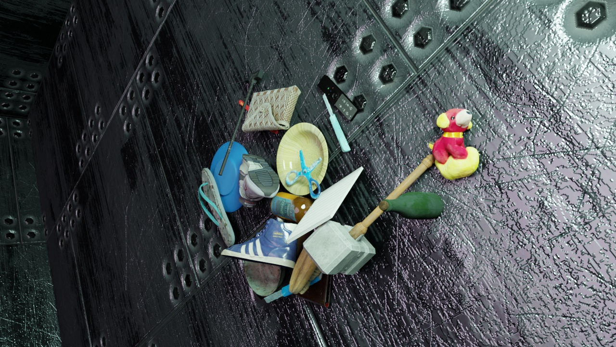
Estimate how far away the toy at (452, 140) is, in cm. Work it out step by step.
Edge pixels: (455, 108), (454, 179)
Actual span parallel to the image plane ≈ 13.7 cm
Span in the image = √((455 − 454)² + (179 − 108)²) = 71 px
Focal length ≈ 440 px
Distance = focal length × actual span ÷ span in the image = 440 × 13.7 ÷ 71 = 84.9 cm
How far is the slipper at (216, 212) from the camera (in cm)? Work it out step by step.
Edge pixels: (202, 169), (230, 246)
Actual span parallel to the image plane ≈ 25.8 cm
Span in the image = √((230 − 202)² + (246 − 169)²) = 82 px
Distance = focal length × actual span ÷ span in the image = 440 × 25.8 ÷ 82 = 138.4 cm
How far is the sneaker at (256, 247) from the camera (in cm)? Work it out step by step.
Edge pixels: (222, 250), (295, 263)
Actual span parallel to the image plane ≈ 19.2 cm
Span in the image = √((295 − 222)² + (263 − 250)²) = 74 px
Distance = focal length × actual span ÷ span in the image = 440 × 19.2 ÷ 74 = 114.2 cm
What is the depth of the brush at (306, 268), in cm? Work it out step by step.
Edge pixels: (312, 257), (293, 293)
Actual span parallel to the image plane ≈ 9.8 cm
Span in the image = √((312 − 293)² + (293 − 257)²) = 41 px
Distance = focal length × actual span ÷ span in the image = 440 × 9.8 ÷ 41 = 105.2 cm
